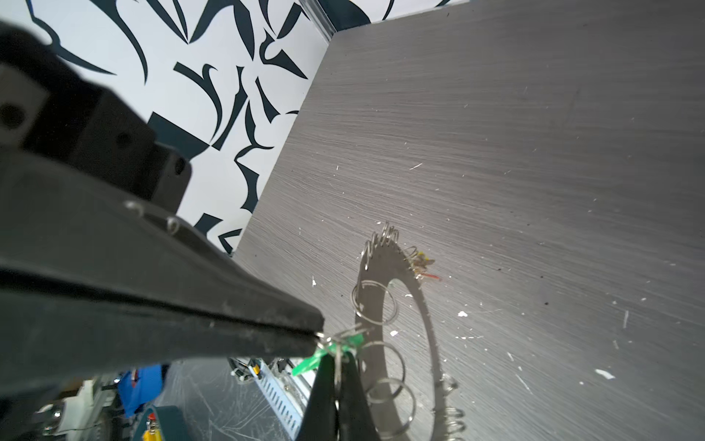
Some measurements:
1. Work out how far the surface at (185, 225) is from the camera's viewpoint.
10.0 cm
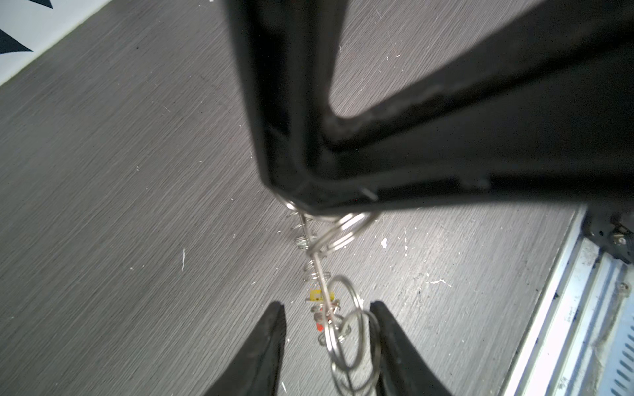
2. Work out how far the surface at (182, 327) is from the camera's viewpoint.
24.4 cm
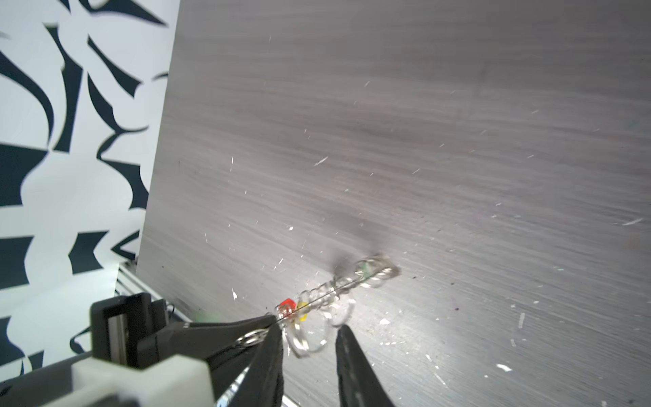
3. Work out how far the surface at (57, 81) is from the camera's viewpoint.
42.8 cm
